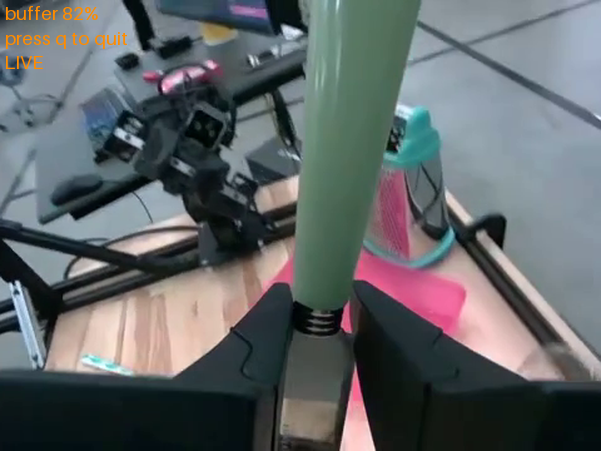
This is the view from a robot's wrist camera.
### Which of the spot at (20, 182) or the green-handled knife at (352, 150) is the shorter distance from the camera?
the green-handled knife at (352, 150)

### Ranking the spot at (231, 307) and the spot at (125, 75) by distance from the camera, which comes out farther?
the spot at (125, 75)

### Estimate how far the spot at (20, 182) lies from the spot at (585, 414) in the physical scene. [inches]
147.9 inches

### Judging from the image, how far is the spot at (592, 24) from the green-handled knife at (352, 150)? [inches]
147.3 inches

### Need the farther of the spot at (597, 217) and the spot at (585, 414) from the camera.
the spot at (597, 217)

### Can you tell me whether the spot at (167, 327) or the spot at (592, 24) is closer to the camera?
the spot at (167, 327)

